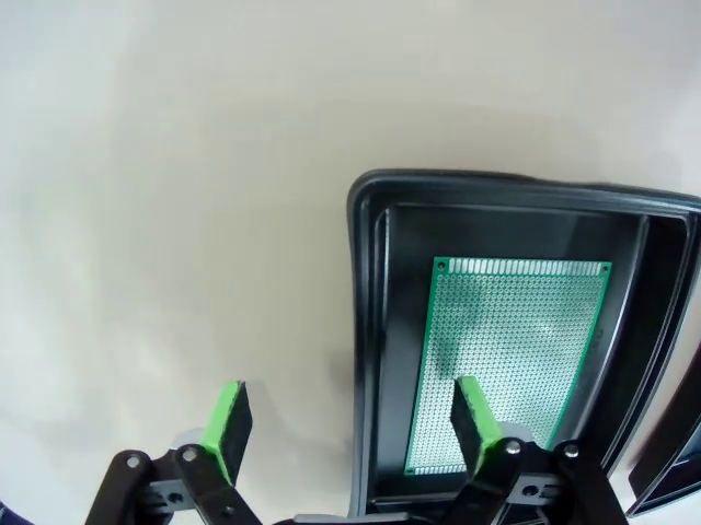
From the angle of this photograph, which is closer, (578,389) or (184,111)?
(184,111)

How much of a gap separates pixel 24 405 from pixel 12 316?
0.244 feet

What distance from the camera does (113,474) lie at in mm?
80

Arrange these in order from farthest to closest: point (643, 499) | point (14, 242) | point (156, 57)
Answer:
point (643, 499) > point (14, 242) > point (156, 57)

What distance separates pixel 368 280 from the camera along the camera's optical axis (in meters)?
0.115

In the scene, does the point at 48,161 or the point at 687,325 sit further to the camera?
the point at 687,325

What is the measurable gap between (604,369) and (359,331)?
0.434 feet

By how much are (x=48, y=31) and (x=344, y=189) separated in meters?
0.146

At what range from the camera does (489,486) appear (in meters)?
0.084

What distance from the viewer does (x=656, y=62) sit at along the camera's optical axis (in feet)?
0.365

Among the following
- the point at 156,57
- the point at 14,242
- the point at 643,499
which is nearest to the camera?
the point at 156,57

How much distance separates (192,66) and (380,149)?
0.073 metres

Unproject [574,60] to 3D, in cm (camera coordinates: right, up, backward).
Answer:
(8.2, 7.6, -11.5)

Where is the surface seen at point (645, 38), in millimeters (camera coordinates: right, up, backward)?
(120, 93, -108)

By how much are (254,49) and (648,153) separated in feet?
0.521

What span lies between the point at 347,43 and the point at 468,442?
5.40 inches

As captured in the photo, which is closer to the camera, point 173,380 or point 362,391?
point 362,391

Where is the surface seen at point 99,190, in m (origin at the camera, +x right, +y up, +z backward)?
(-0.101, 0.031, -0.134)

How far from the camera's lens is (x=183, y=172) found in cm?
13.3

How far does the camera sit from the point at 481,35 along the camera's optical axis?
0.114m

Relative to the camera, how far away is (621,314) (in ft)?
0.497

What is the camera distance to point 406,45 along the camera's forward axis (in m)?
0.116

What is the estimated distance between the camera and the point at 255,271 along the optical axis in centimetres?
14.7
